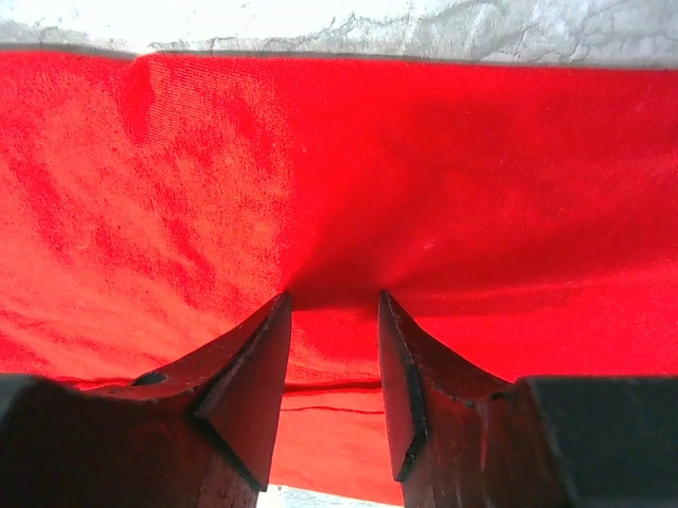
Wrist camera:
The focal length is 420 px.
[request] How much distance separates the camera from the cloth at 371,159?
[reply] 4.3 inches
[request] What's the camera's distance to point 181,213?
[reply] 5.2 inches
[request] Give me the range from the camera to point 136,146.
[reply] 4.6 inches
